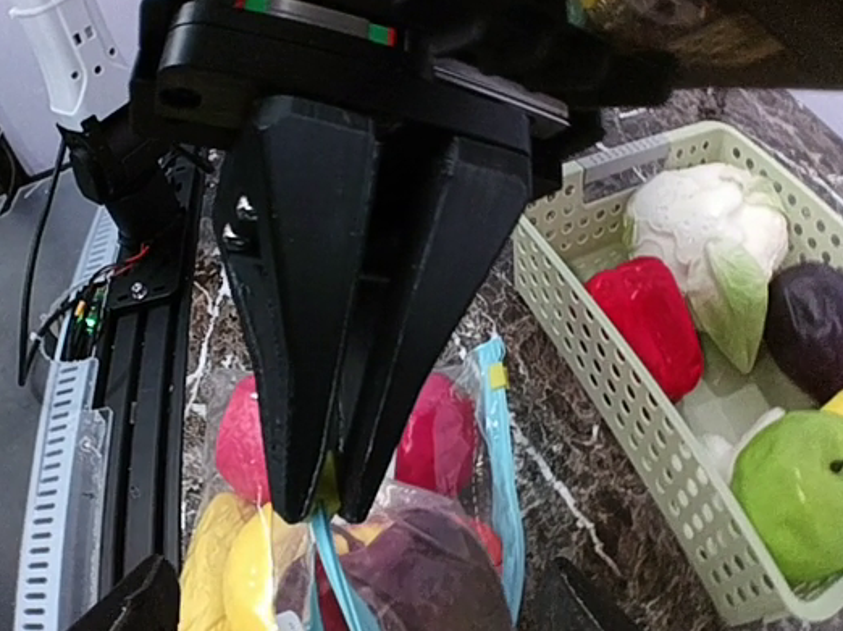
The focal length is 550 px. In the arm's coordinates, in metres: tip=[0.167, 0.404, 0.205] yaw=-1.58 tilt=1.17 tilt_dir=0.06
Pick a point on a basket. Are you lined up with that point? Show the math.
Basket: pixel (614, 341)
Going straight down, the gripper lands at: (390, 629)
Error right in the picture ≈ 0.108 m
Error up in the picture ≈ 0.129 m
Picture right, in the arm's axes = (cos(yaw), sin(yaw)) = (cos(-1.58), sin(-1.58)) = (-0.009, -1.000)
Picture up, in the arm's axes = (-sin(yaw), cos(yaw)) = (1.000, -0.009)
Move = error right × picture right + error up × picture up = 0.108 × (-0.009, -1.000) + 0.129 × (1.000, -0.009) = (0.128, -0.109) m
Goal = tip + move = (0.167, 0.404) + (0.128, -0.109) = (0.295, 0.295) m
Distance to move = √(0.128² + (-0.109)²) = 0.168 m
Lined up (within 0.02 m)? 0.168 ≥ 0.02, so no
